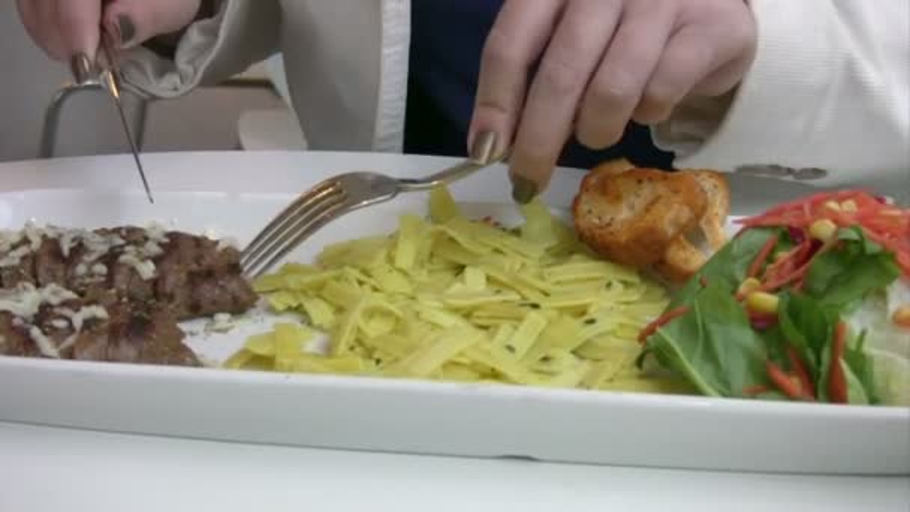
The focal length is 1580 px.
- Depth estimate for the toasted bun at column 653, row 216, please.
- Approx. 64.5 centimetres
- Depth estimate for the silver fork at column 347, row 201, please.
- Approx. 65.9 centimetres
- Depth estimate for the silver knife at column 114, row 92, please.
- Approx. 68.3 centimetres
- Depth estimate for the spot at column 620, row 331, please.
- Approx. 62.3 centimetres
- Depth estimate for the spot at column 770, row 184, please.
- Approx. 73.5 centimetres
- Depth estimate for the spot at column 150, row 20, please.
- Approx. 74.9 centimetres
